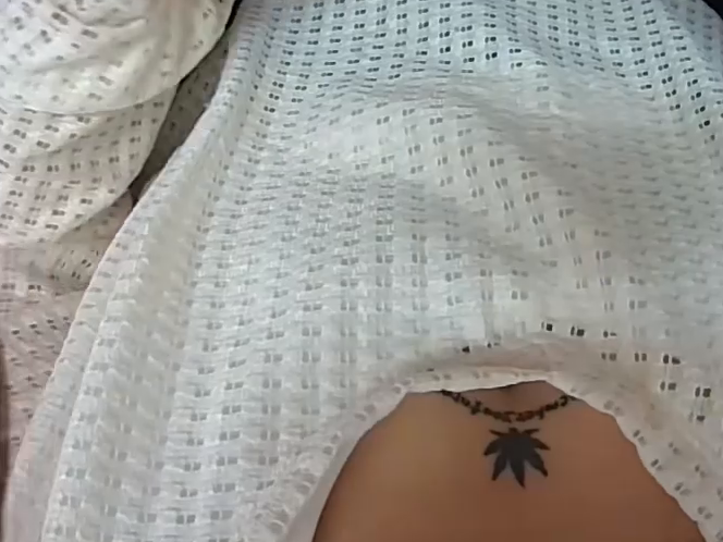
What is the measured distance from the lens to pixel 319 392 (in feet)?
0.66

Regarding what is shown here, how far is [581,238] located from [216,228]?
0.13m

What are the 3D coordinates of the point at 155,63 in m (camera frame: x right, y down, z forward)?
(-0.081, -0.079, 0.245)

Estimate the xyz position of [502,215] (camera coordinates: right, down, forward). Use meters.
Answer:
(0.050, -0.019, 0.236)

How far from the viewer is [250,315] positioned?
221mm

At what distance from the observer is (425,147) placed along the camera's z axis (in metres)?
0.26

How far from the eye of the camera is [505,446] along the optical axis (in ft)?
0.69

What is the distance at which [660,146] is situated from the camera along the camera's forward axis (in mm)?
264

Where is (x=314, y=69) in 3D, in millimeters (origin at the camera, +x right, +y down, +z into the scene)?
(-23, -95, 309)

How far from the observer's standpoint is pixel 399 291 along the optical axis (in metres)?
0.22

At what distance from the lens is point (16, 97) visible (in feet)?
0.74

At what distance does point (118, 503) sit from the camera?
17.5 centimetres

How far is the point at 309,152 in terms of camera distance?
0.907ft
